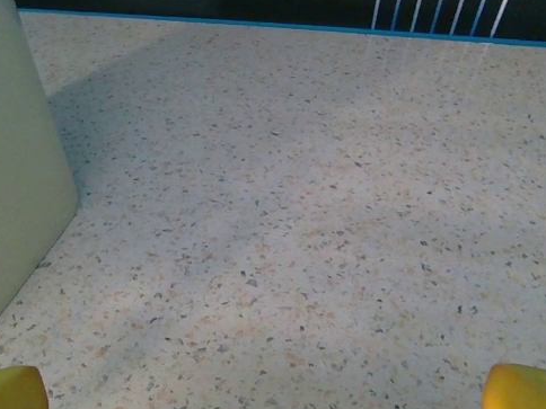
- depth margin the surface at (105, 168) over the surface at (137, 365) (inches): 3
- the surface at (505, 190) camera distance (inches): 10
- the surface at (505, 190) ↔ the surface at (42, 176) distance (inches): 9
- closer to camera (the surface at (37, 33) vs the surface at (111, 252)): surface at (111, 252)
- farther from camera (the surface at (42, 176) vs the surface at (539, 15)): surface at (539, 15)
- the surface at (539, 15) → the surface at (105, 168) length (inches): 15
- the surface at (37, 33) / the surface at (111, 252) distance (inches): 11
